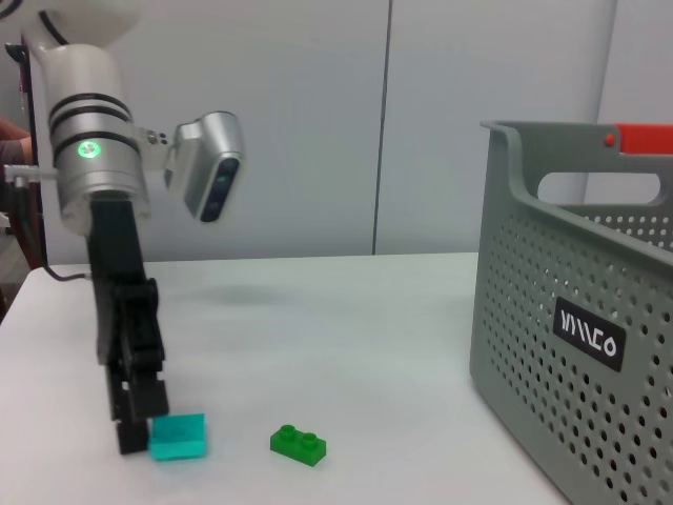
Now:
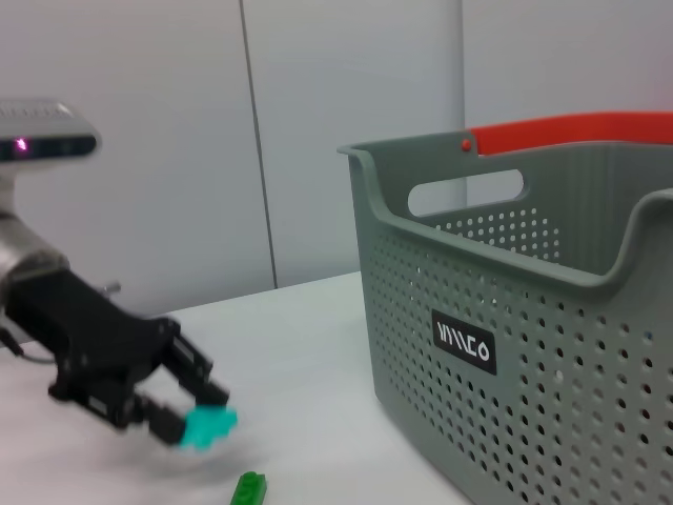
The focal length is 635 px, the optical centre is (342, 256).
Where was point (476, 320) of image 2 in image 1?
[609, 314]
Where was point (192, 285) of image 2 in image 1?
[296, 237]
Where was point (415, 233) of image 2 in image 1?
[557, 217]
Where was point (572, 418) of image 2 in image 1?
out of view
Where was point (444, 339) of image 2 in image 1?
[565, 328]
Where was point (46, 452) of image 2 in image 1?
hidden
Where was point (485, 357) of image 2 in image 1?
[610, 352]
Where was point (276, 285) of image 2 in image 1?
[374, 252]
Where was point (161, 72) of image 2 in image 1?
[305, 26]
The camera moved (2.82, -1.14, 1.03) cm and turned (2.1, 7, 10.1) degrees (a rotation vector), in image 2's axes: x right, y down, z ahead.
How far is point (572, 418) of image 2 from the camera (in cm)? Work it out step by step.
Same point in image 1: out of view, so can't triangulate
Depth ~ 27.0 cm
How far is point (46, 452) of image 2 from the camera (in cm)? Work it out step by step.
Same point in image 1: hidden, so can't triangulate
Depth ~ 46.6 cm
